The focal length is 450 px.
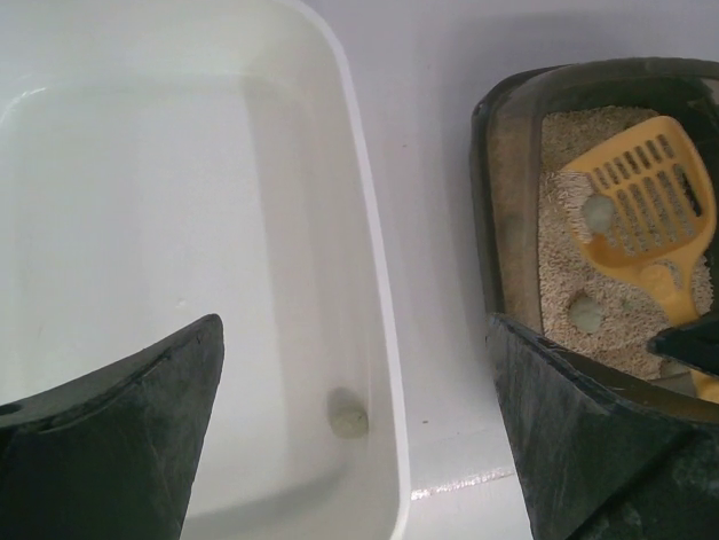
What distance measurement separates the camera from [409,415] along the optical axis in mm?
415

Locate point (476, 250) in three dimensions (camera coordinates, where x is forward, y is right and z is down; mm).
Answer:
(438, 115, -19)

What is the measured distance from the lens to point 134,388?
9.0 centimetres

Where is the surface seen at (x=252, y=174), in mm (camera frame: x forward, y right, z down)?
(409, -98, -87)

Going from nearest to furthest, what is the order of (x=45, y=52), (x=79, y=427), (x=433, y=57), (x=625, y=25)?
(x=79, y=427) → (x=45, y=52) → (x=433, y=57) → (x=625, y=25)

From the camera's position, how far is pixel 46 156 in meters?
0.383

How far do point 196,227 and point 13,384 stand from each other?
194 mm

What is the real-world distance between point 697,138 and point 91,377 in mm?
544

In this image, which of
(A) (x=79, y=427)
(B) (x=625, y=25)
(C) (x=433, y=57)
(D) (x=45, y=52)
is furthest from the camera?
(B) (x=625, y=25)

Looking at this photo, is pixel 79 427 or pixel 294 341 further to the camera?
pixel 294 341

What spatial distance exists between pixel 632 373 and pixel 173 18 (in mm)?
518

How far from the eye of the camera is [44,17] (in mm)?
338

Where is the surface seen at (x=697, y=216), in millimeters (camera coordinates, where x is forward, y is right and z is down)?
(333, 256, -41)

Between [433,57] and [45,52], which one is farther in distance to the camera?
[433,57]

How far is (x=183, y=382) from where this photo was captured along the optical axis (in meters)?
0.115

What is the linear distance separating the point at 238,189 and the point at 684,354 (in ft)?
1.262

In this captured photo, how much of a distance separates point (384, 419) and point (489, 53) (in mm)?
375

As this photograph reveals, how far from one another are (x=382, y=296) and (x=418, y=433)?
0.540 feet

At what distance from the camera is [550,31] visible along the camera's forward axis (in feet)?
1.539

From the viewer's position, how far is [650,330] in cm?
43.5

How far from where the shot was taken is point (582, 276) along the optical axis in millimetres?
435

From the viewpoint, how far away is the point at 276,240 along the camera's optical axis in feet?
1.337

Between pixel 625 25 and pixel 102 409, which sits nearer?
pixel 102 409
